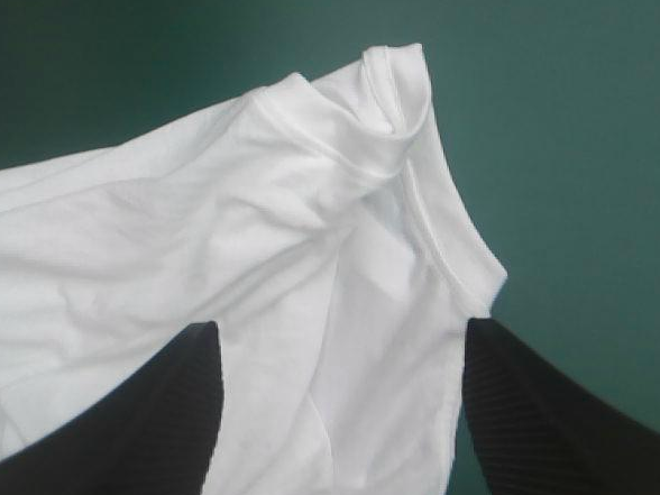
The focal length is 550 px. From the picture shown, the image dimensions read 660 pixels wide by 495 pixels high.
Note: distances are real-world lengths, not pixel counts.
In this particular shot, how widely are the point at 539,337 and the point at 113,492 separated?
24.5cm

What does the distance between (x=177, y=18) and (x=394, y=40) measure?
0.12m

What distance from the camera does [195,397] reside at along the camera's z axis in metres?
0.10

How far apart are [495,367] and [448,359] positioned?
18.7 cm

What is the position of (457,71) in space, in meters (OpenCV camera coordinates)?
(0.066, -0.092, 0.285)

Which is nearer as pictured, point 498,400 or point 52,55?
point 498,400

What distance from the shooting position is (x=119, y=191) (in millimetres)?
306

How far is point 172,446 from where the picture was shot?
0.09 meters

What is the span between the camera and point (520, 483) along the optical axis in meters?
0.09

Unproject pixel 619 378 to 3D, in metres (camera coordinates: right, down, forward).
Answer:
(0.138, 0.063, 0.273)

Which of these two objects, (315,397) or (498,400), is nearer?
(498,400)

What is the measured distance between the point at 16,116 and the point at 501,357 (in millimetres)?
314

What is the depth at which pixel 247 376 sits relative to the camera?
295mm

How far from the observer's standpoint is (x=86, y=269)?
30.7 cm

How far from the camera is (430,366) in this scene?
283 millimetres

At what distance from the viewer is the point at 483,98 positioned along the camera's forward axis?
0.927ft

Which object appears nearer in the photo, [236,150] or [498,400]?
[498,400]

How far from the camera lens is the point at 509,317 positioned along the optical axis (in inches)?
11.00

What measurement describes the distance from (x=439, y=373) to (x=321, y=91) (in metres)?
0.16

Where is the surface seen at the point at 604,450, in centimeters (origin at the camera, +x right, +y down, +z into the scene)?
(3.5, 2.6, 7.2)

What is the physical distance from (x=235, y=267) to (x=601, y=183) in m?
0.19
